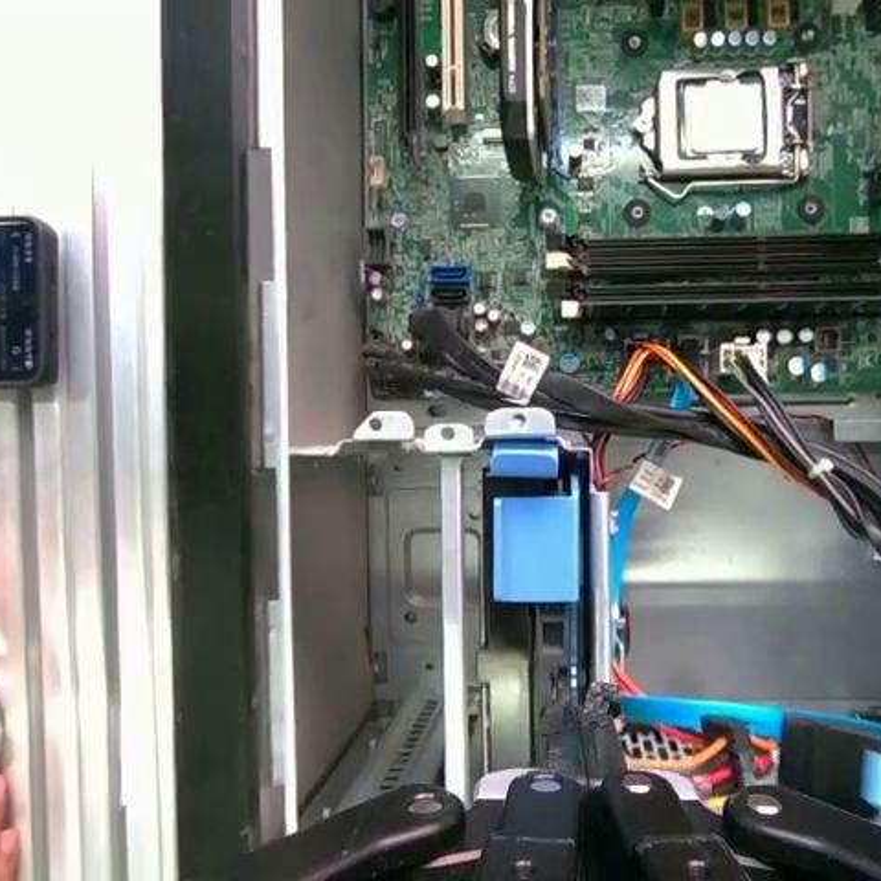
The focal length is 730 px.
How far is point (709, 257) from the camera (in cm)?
30.7
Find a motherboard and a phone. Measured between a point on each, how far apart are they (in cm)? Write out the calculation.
Motherboard: at (692, 175), depth ≈ 31.2 cm
Phone: at (0, 257), depth ≈ 33.6 cm
Gap in the image plane ≈ 31.9 cm
Depth gap = 33.6 − 31.2 = 2.4 cm
Total distance = √(gap in the image plane² + depth gap²) = √(31.9² + 2.4²) = 32.0 cm
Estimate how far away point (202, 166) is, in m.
0.166
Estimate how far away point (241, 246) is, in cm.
16.7
